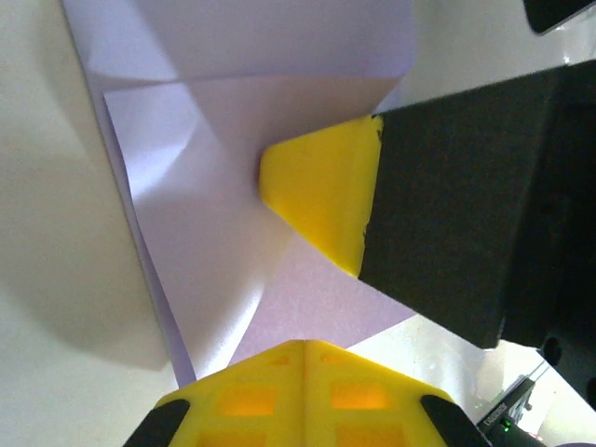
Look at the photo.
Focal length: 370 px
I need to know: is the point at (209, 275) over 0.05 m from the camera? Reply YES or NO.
YES
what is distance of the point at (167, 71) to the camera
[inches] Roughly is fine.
Its depth is about 3 in.
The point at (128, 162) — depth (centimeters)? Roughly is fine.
8 cm.
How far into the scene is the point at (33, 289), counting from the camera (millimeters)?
The depth is 79 mm.
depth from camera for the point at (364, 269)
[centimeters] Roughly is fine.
That's 8 cm.
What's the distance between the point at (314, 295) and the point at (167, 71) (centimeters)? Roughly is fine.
roughly 9 cm
